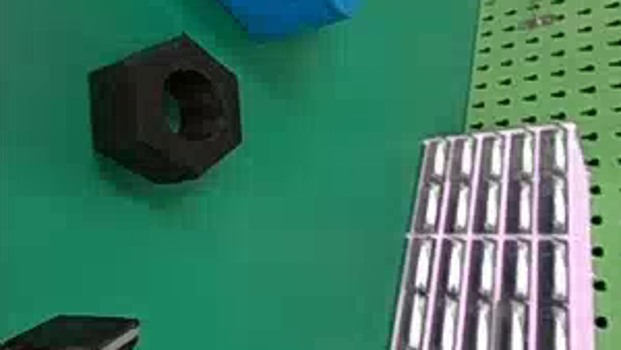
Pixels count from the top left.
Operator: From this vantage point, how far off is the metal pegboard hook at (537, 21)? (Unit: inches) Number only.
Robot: 36.6
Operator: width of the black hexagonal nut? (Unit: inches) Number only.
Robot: 3.7
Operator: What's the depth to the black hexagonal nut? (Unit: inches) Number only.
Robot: 13.0
